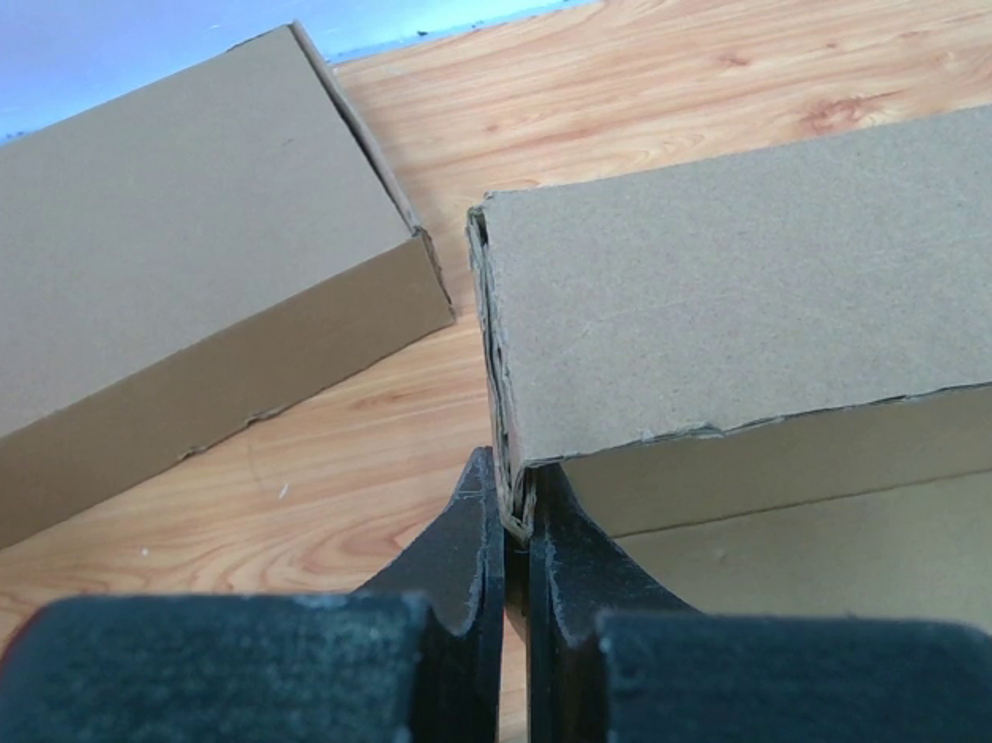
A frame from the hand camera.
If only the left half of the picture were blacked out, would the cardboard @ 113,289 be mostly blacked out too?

yes

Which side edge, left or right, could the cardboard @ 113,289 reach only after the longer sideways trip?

right

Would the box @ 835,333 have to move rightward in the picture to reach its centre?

no

